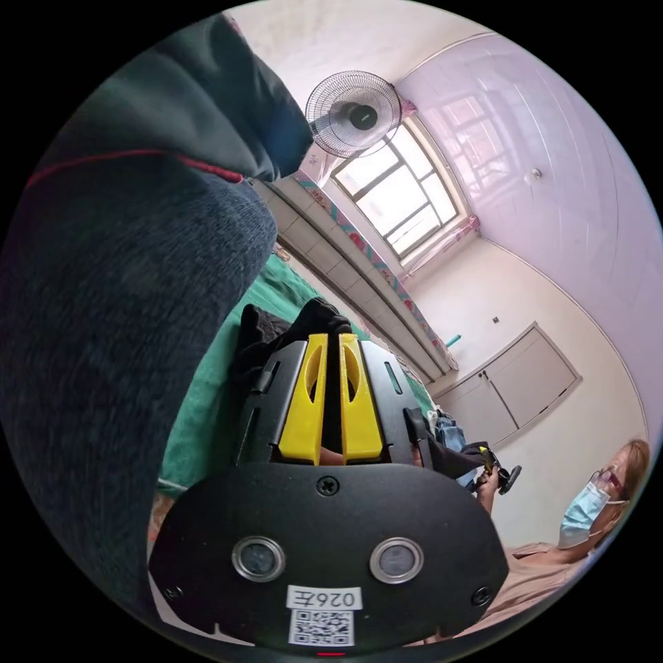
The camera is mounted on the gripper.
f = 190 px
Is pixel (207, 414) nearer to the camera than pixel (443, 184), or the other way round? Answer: Pixel (207, 414).
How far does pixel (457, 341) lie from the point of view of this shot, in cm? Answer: 328 centimeters.
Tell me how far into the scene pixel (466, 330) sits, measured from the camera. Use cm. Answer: 323 centimeters.
